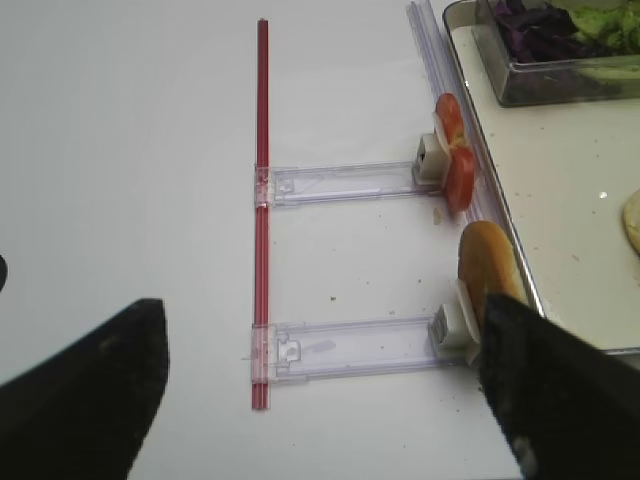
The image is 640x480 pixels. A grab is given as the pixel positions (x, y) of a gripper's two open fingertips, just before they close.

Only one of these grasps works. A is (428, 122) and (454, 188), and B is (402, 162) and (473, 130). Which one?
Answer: B

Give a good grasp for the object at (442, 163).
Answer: [[407, 163], [477, 158]]

